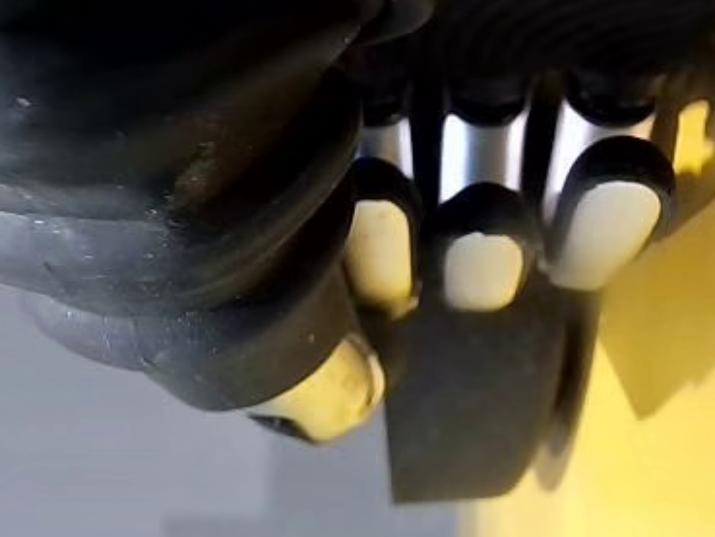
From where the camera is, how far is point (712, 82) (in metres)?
0.101

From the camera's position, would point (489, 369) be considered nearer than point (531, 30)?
No

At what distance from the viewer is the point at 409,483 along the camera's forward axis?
0.634 feet

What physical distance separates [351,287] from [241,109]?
67 mm

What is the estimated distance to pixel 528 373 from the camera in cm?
16.4

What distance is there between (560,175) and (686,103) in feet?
0.084

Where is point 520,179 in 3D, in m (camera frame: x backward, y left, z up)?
(-0.117, -0.033, 0.018)

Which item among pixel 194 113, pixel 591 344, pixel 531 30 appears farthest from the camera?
pixel 591 344

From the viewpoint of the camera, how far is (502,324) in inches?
5.94

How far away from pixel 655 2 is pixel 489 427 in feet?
0.419

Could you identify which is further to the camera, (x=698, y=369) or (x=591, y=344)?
(x=591, y=344)

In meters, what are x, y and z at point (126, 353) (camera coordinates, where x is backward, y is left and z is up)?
(-0.077, 0.030, -0.011)

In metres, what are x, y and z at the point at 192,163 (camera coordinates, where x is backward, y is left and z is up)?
(-0.057, 0.015, 0.010)

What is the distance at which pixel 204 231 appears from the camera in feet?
0.202

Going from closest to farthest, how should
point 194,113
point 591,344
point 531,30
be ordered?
point 194,113, point 531,30, point 591,344

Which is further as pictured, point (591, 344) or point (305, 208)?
point (591, 344)

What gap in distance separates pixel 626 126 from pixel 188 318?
0.082 meters

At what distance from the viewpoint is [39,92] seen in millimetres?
47

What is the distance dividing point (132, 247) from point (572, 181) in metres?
0.078

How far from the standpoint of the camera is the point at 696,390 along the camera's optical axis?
4.17 inches

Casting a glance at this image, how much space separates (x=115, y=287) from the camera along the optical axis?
0.215 feet

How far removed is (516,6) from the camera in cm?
8.7

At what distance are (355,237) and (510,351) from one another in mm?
69
